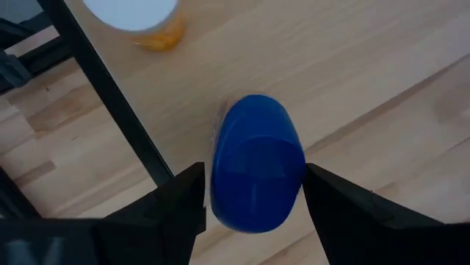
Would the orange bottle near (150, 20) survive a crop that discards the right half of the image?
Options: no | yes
yes
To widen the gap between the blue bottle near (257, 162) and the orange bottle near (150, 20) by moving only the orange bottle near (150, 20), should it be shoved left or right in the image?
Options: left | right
left
